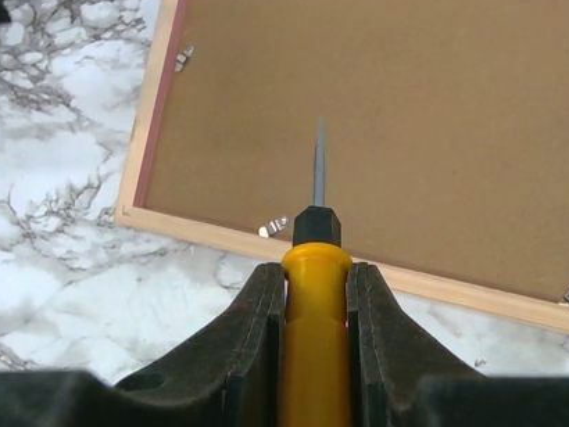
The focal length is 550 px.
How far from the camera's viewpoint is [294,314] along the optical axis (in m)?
0.127

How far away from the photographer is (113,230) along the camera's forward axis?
442 mm

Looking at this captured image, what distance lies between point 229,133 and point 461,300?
197 millimetres

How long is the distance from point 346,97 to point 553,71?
5.14 inches

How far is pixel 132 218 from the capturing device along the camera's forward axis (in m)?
0.414

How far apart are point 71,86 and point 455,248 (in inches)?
13.37

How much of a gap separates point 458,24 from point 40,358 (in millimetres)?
408

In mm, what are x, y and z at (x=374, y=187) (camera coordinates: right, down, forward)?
(58, -17, 350)

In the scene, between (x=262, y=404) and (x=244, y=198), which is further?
(x=244, y=198)

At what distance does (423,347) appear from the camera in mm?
86

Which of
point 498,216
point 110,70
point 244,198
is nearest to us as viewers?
point 498,216

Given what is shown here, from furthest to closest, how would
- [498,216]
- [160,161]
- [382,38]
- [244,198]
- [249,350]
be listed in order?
[160,161] > [244,198] > [382,38] > [498,216] > [249,350]

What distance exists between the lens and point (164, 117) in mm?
422

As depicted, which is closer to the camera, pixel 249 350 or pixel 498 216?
pixel 249 350

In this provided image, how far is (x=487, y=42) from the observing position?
1.075ft

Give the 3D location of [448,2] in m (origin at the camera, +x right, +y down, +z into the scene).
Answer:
(0.106, -0.136, 0.339)

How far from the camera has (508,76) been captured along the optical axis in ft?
1.053

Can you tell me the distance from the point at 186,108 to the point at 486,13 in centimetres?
22.1

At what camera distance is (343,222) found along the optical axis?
0.356 meters

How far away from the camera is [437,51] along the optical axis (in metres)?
0.340

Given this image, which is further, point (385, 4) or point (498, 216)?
point (385, 4)

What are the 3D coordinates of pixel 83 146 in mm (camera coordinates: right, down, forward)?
(-161, -55, 460)

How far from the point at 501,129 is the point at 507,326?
0.121m
